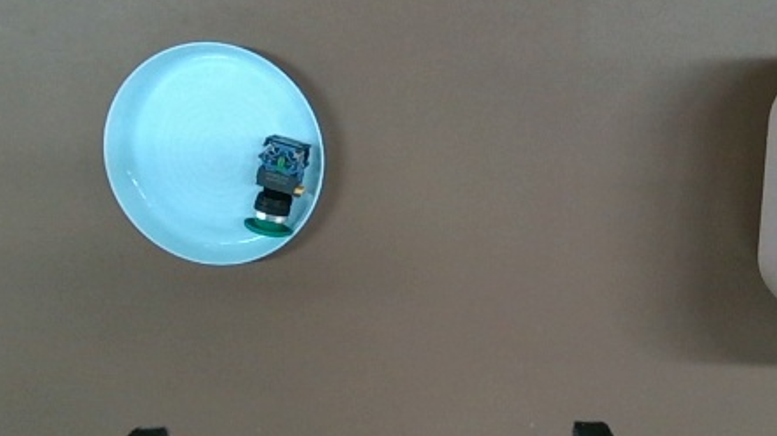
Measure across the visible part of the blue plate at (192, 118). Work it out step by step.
True size ≈ 18.4 cm
Opposite edges: (138, 228), (289, 78)
Apparent size = √((289 − 138)² + (228 − 78)²) = 213 px
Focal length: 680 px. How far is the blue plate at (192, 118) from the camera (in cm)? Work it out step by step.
Distance from the camera = focal length × true size ÷ apparent size = 680 × 18.4 ÷ 213 = 58.7 cm
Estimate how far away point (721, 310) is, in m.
0.569
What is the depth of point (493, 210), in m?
0.567
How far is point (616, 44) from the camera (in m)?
0.533
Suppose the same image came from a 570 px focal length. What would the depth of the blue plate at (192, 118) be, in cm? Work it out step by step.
Distance from the camera = focal length × true size ÷ apparent size = 570 × 18.4 ÷ 213 = 49.2 cm
